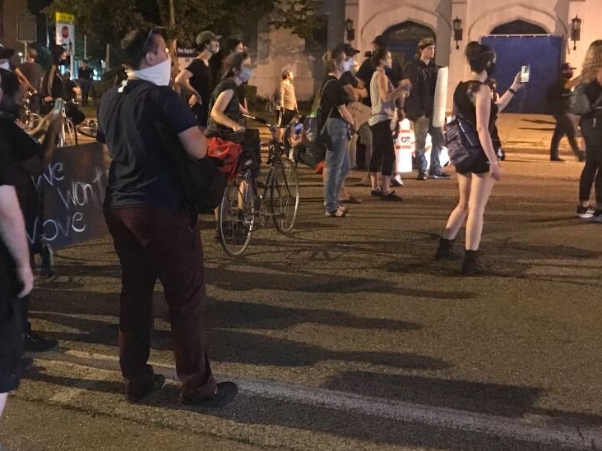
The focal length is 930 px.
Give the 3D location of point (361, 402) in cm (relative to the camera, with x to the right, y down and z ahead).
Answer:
(30, 91, 488)

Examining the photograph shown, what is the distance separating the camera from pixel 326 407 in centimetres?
479

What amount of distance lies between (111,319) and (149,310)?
1.64 m

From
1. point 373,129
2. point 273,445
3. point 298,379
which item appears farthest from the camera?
point 373,129

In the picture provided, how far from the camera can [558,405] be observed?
4980mm

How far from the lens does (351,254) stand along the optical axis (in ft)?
27.3

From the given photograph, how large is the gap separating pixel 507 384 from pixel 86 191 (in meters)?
3.63

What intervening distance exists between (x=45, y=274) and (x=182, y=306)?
2.99m

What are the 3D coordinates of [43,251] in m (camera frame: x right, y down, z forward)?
(-1.97, 0.21, 6.97)

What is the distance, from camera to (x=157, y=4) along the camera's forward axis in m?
30.4

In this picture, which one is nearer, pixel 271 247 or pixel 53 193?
pixel 53 193

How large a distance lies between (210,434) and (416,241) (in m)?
4.83

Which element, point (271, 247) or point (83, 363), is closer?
point (83, 363)

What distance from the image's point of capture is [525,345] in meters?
5.93

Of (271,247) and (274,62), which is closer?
(271,247)

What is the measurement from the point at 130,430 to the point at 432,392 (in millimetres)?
1657

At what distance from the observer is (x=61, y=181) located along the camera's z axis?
6.96 meters

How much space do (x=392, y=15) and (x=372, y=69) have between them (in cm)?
2288

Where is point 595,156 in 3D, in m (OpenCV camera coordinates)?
(3.04, -0.73, 10.00)

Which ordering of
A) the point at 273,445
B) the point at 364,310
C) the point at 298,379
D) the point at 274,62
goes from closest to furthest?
the point at 273,445
the point at 298,379
the point at 364,310
the point at 274,62

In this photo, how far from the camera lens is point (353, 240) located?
8917 millimetres

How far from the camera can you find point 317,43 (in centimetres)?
3490

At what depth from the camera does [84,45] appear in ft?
104
